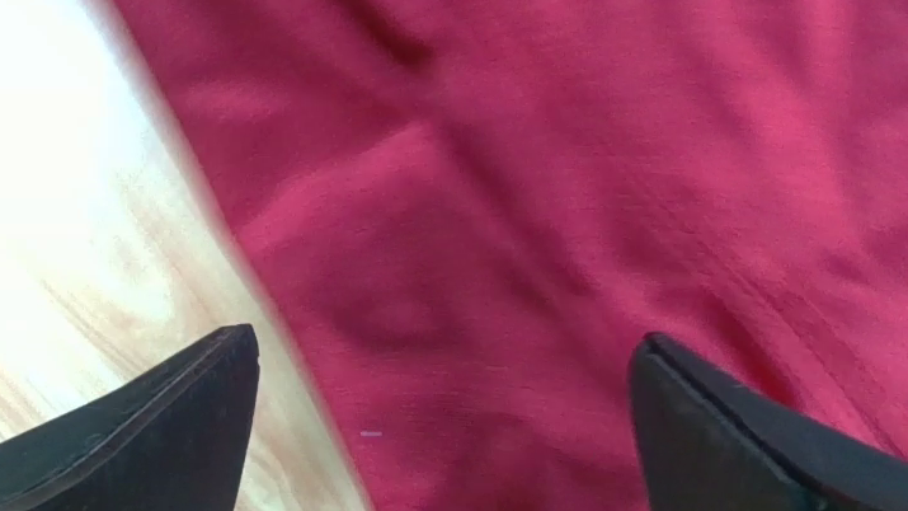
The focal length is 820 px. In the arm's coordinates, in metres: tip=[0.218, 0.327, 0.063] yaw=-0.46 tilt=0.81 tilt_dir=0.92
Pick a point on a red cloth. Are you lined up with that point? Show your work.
Red cloth: pixel (727, 73)
Going straight down, the gripper lands at: (405, 312)
Offset right in the picture ≈ 0.080 m
Offset up in the picture ≈ 0.057 m
Picture right, in the arm's axes = (cos(yaw), sin(yaw)) = (cos(-0.46), sin(-0.46)) = (0.896, -0.444)
Picture up, in the arm's axes = (-sin(yaw), cos(yaw)) = (0.444, 0.896)
Move = offset right × picture right + offset up × picture up = 0.080 × (0.896, -0.444) + 0.057 × (0.444, 0.896) = (0.097, 0.016) m
Target = tip + move = (0.218, 0.327) + (0.097, 0.016) = (0.315, 0.343) m
Length of the move = √(0.097² + 0.016²) = 0.098 m
Lined up (within 0.02 m)? 0.098 ≥ 0.02, so no
